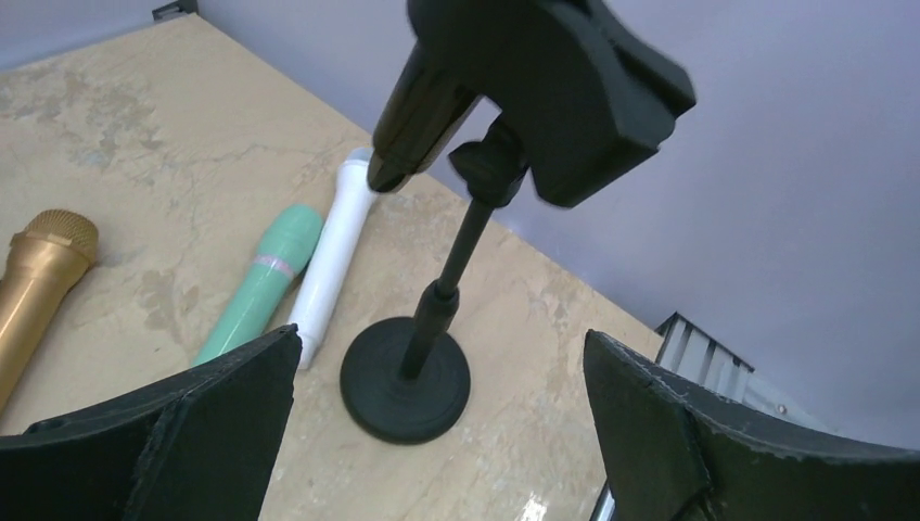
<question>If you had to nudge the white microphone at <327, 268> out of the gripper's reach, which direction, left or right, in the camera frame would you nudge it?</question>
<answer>left</answer>
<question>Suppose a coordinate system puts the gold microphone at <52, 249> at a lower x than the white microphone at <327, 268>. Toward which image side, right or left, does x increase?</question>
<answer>right</answer>
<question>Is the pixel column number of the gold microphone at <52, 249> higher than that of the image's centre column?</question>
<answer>no</answer>
